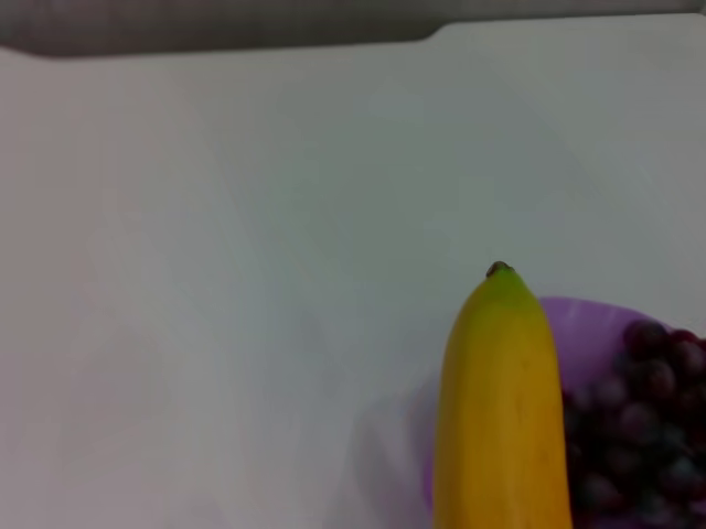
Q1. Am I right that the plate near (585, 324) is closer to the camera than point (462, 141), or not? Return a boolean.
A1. true

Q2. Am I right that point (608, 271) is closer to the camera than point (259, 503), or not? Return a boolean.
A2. false

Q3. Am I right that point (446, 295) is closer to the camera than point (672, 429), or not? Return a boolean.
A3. false

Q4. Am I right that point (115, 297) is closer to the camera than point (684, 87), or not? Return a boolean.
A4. true

